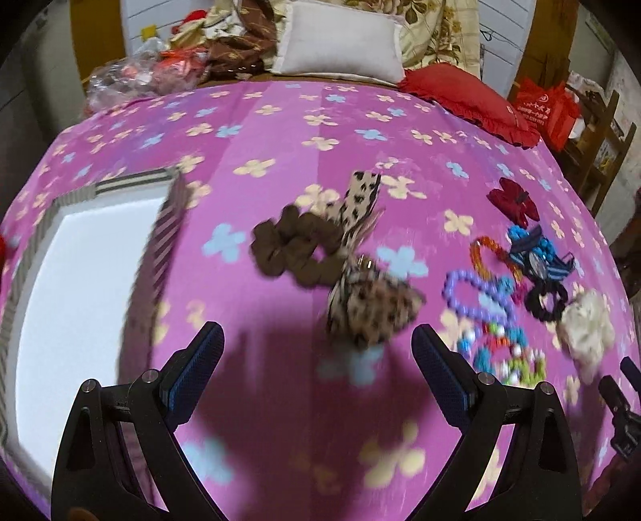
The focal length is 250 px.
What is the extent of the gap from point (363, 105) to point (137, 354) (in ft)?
1.550

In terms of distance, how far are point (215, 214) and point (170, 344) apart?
0.121 m

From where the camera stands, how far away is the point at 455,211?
0.772 ft

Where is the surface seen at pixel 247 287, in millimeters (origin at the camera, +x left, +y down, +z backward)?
(50, 19, -172)

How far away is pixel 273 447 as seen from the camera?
11.5cm

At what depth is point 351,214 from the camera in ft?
0.590

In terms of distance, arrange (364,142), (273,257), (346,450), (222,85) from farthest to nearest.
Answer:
1. (222,85)
2. (364,142)
3. (273,257)
4. (346,450)

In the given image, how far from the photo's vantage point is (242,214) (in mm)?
210

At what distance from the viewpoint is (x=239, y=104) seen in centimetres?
35.3

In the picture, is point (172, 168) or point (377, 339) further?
point (172, 168)

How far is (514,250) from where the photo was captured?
0.584ft

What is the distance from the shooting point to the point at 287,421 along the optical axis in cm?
12.5

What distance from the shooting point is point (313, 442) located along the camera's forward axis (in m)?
0.119

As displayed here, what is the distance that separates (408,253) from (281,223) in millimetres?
109

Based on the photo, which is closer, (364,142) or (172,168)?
(172,168)

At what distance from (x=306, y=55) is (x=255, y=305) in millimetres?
733

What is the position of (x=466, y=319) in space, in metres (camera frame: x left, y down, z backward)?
(-0.120, 0.046, -0.168)
